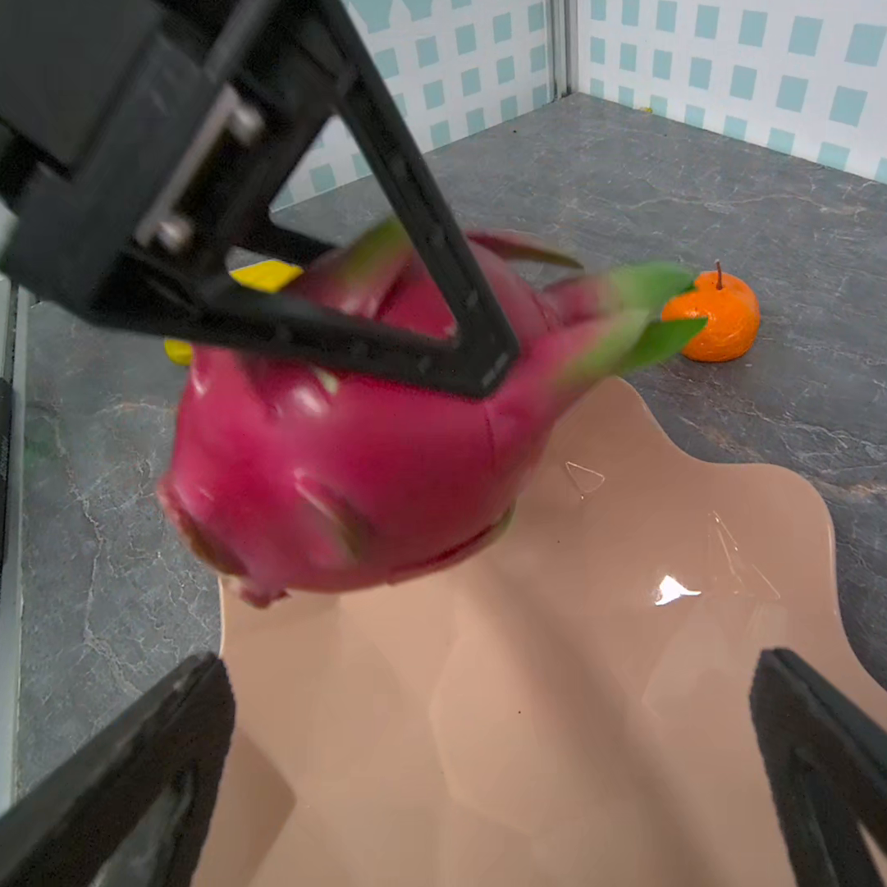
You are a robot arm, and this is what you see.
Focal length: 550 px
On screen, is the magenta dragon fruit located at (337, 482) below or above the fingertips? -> above
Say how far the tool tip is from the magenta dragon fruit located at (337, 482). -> 0.049 metres
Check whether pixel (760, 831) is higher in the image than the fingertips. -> no
